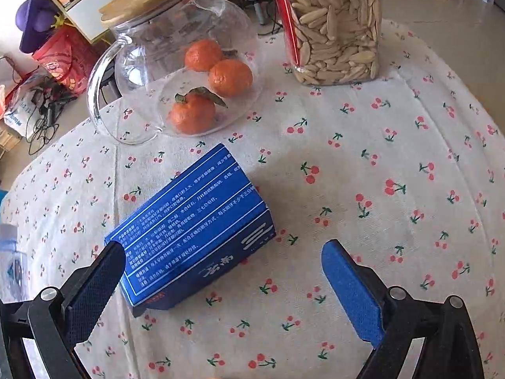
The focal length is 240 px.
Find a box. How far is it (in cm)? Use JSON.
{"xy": [208, 220], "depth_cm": 13.9}
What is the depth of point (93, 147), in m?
0.260
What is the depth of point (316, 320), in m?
0.129
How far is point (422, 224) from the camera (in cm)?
12.7
